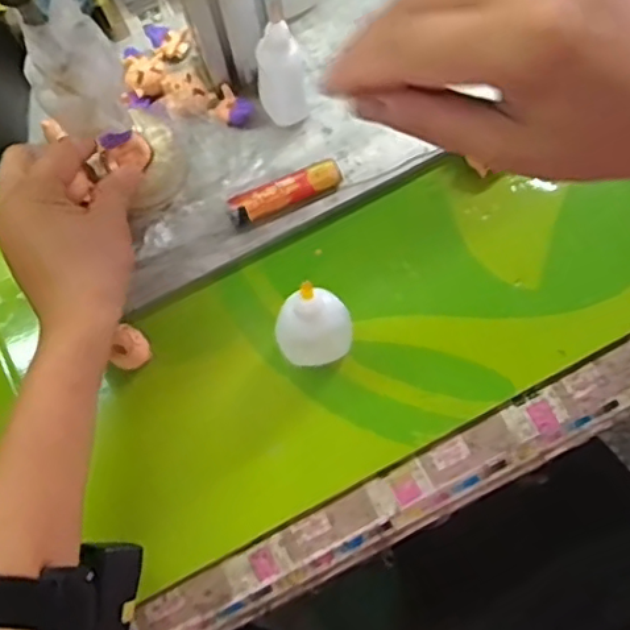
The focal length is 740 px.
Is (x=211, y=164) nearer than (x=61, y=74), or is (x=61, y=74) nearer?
(x=61, y=74)

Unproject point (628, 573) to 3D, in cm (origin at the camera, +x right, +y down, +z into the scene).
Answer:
(22.2, 18.4, 53.6)

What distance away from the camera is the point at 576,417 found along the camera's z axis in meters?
0.463

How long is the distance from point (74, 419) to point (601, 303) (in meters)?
0.325

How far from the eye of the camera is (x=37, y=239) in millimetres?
395

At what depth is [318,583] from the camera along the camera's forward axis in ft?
1.456

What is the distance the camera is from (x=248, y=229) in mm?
500

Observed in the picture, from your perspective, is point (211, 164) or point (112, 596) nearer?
point (112, 596)

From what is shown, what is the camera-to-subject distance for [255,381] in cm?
47.7

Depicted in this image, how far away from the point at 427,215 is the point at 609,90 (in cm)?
26.4

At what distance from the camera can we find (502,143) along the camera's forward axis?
26.0 centimetres

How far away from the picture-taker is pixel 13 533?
0.342 meters

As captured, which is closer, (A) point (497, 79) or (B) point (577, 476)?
(A) point (497, 79)

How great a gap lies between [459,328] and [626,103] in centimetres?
25.0

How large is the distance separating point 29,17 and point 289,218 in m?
0.213

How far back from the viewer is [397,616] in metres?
0.632

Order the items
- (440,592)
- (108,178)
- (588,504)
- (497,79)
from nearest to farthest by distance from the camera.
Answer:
(497,79), (108,178), (588,504), (440,592)

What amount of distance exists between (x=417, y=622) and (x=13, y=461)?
0.396 metres

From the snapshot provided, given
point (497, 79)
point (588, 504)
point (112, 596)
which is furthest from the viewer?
point (588, 504)

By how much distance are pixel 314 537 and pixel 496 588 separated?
22.2 centimetres

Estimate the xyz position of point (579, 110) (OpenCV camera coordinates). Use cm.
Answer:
(8.7, -6.7, 24.3)

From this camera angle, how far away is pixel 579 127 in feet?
0.811

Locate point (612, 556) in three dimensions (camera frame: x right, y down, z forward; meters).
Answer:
(0.215, 0.175, 0.545)
